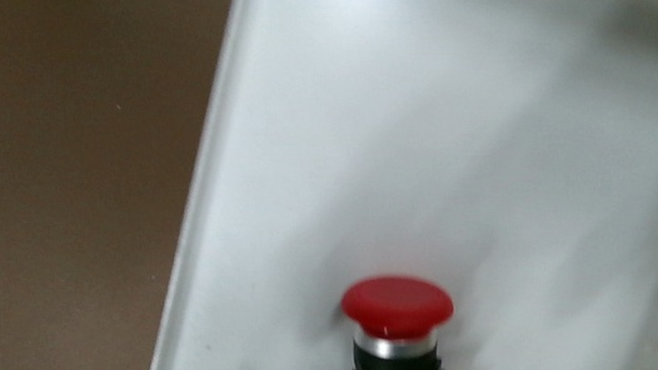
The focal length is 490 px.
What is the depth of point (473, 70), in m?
0.229
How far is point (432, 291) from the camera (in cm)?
23.4
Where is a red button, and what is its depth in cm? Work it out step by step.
Position in the image: (394, 308)
Endpoints: (343, 308), (453, 308)
Span in the image = 453 - 343 = 110 px
Physical span ≈ 5.2 cm
Distance = focal length · physical span / span in the image = 490 · 5.2 / 110 = 23.2 cm
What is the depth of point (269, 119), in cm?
23.1
